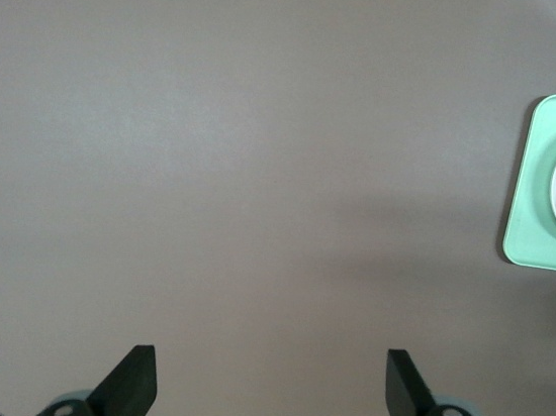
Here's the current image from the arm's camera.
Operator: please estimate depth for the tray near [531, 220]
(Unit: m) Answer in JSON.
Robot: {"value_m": 0.597}
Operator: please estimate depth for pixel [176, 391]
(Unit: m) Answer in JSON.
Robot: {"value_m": 0.639}
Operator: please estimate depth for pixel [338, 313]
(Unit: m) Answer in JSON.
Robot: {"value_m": 0.621}
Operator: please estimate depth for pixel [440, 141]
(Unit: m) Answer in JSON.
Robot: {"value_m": 0.592}
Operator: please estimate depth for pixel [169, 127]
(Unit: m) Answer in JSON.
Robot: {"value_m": 0.596}
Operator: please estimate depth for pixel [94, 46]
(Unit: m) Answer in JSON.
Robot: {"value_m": 0.585}
